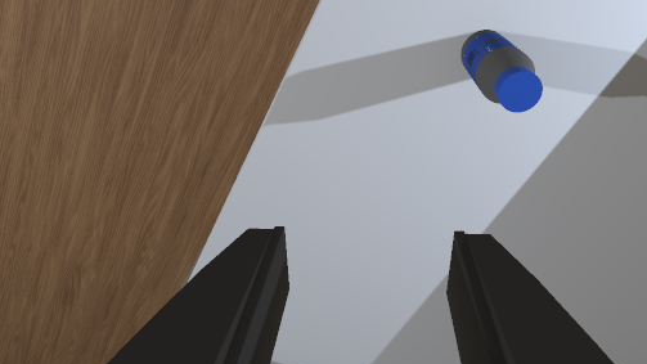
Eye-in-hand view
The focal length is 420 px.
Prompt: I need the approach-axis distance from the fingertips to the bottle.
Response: Approximately 22.5 centimeters.

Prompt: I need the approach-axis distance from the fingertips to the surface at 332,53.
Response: Approximately 32.0 centimeters.

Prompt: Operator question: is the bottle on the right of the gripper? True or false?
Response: True.

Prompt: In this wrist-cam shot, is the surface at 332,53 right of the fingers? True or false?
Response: False.

